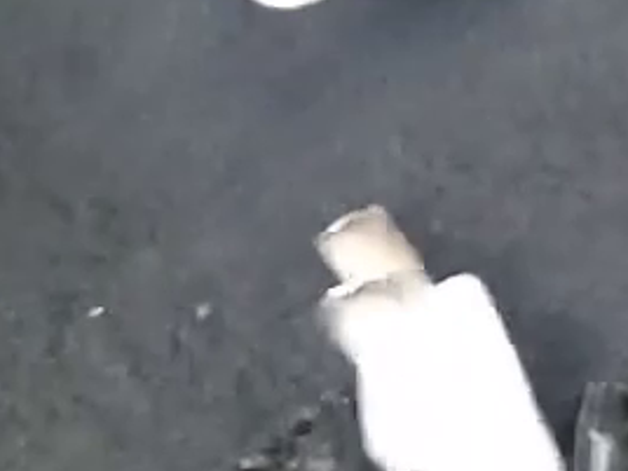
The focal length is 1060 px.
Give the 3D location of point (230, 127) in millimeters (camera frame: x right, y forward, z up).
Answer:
(-9, 114, 11)

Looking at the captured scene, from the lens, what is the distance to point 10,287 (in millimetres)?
121

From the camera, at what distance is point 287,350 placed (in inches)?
4.79

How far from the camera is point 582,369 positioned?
120mm

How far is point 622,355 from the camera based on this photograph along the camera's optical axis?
119 millimetres

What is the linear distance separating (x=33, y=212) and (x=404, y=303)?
0.041m

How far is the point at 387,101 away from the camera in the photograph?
112mm

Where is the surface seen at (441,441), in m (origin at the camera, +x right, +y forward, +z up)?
(0.014, 0.113, -0.022)

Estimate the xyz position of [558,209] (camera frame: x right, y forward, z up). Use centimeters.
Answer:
(2.7, 11.4, 0.3)

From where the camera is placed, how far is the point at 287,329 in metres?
0.121

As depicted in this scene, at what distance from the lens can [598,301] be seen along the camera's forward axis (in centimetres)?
11.7

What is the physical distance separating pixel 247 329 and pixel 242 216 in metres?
0.013

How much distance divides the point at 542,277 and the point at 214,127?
3.9cm

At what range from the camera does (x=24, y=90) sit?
11.5cm

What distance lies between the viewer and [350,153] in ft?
0.374

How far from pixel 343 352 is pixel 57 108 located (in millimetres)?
40

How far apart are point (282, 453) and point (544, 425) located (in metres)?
0.030

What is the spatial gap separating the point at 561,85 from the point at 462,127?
0.037ft
